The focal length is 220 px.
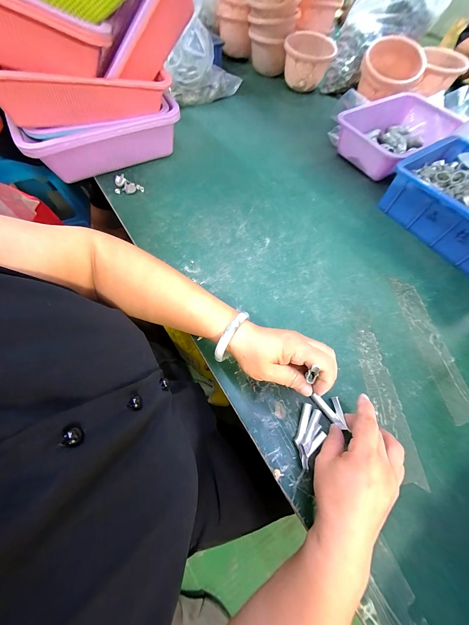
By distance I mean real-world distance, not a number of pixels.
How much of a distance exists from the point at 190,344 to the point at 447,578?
446mm

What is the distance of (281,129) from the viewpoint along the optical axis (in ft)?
1.996

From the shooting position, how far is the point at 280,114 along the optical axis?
63.6cm

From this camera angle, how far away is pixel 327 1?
2.124 feet

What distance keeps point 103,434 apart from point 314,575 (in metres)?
0.215

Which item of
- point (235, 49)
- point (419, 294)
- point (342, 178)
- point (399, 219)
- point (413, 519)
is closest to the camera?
point (413, 519)

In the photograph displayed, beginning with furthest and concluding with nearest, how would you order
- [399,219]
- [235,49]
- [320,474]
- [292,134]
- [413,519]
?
[235,49] > [292,134] > [399,219] > [413,519] > [320,474]

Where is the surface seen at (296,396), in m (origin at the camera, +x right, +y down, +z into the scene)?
(0.085, 0.115, 0.303)

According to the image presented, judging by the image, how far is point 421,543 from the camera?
0.788ft

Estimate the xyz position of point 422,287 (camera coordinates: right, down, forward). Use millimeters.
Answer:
(334, -45, 392)

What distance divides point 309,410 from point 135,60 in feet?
2.103

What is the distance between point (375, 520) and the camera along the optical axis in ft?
0.641

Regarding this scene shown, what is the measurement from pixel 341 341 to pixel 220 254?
253 millimetres

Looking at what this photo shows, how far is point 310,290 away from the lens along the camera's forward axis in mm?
379

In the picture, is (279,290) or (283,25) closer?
(279,290)

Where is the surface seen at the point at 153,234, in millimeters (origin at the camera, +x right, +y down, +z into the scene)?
(-153, -148, 416)

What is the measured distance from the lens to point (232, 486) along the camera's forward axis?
0.407m

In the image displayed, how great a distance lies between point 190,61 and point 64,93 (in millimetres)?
427

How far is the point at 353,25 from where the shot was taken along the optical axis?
2.071ft

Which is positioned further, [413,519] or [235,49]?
[235,49]

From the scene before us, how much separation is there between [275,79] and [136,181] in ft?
2.118

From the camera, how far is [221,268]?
39.0 centimetres
